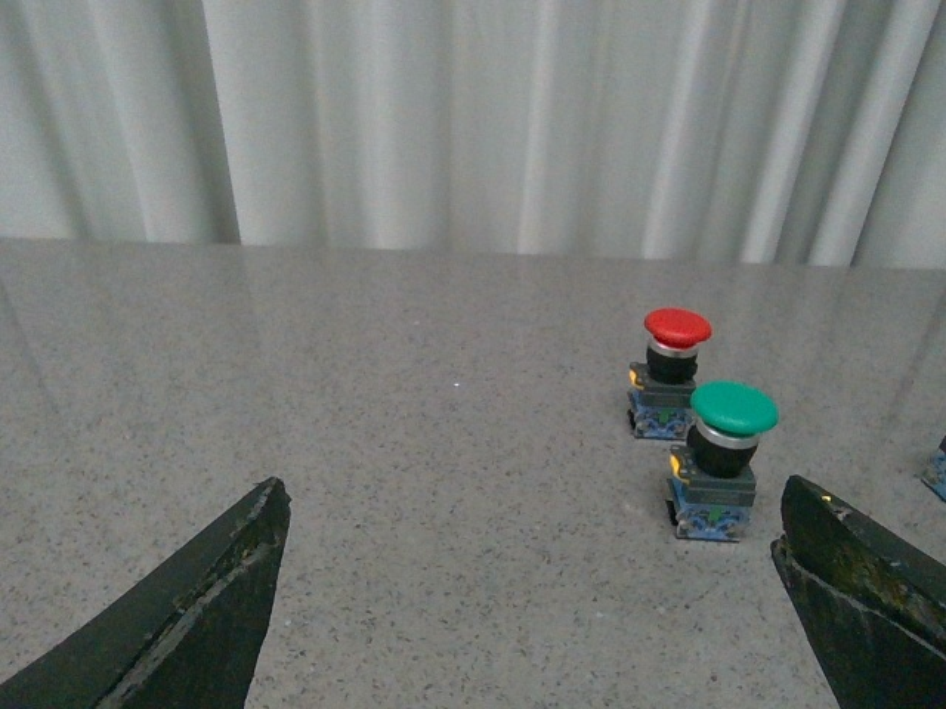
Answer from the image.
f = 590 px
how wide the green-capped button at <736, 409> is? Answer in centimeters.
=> Best guess: 3.6 cm.
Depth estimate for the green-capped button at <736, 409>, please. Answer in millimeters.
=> 266 mm, roughly.
